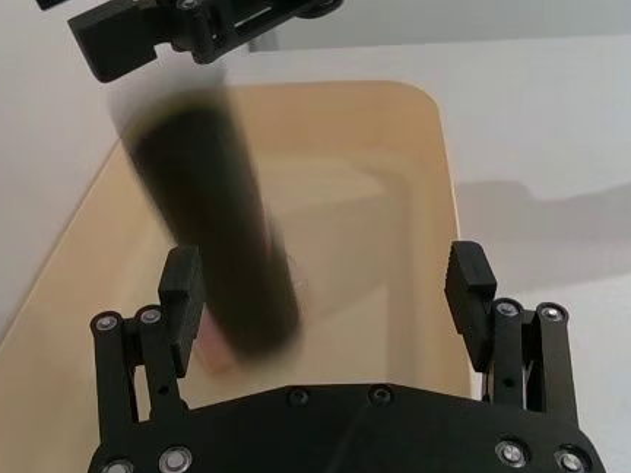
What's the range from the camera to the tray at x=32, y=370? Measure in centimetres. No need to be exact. Roughly 33 centimetres
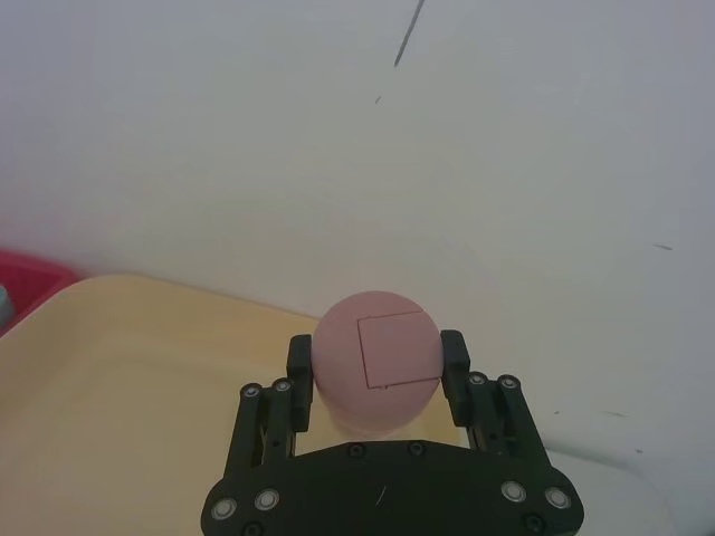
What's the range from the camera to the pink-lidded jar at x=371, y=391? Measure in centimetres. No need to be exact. Roughly 16 centimetres
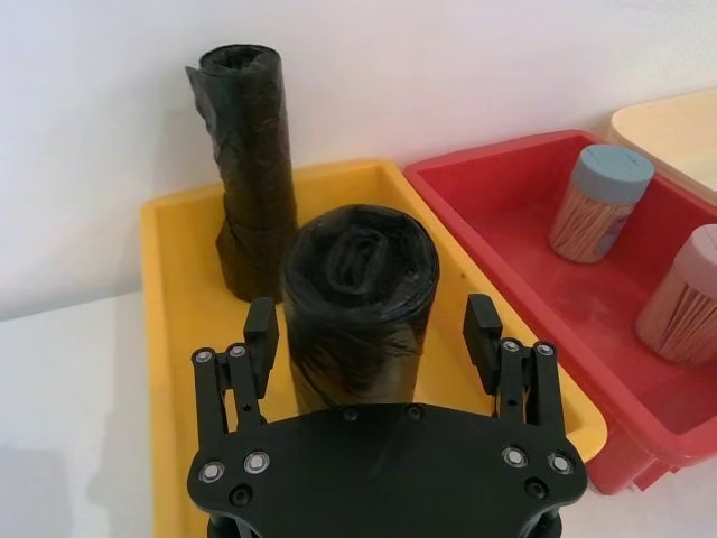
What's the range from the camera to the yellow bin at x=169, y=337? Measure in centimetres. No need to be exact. Roughly 22 centimetres
